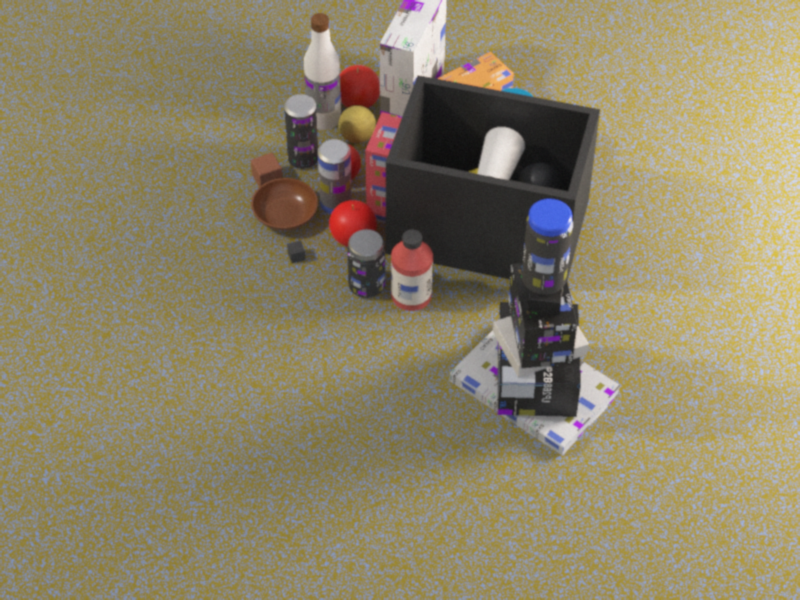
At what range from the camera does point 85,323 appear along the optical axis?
2.88 m

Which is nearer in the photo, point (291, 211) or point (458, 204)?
point (458, 204)

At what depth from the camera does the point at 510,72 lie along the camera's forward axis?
312.9 centimetres

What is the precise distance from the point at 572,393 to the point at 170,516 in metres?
0.62

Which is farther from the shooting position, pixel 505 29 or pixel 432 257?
pixel 505 29

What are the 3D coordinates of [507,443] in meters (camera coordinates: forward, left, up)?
(2.737, -0.163, -0.217)

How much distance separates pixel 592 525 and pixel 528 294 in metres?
0.35

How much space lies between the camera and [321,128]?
123.79 inches

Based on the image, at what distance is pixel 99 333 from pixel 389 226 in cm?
49.3

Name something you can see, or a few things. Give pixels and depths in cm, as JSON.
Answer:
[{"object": "can", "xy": [334, 174], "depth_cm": 294.0}, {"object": "bowl", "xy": [284, 204], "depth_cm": 303.2}]

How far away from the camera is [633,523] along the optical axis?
2650 millimetres

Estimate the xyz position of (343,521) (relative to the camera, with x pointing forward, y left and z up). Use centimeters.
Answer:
(265.0, 8.3, -32.5)

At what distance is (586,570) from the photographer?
260.0cm

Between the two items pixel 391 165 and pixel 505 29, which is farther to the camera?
pixel 505 29

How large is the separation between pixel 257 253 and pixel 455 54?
0.58 metres

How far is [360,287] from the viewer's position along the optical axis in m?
2.89

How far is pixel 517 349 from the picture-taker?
268.2 centimetres

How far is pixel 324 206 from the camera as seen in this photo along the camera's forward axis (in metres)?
3.01
